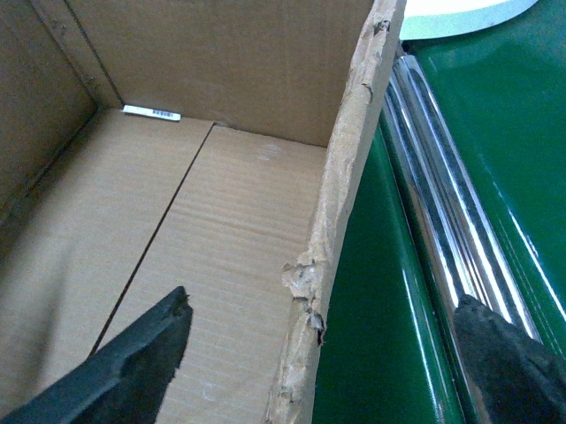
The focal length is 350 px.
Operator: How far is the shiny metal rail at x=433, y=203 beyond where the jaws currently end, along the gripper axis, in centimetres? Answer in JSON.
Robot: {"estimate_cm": 21.7}
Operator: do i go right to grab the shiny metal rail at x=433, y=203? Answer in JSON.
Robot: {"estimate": true}
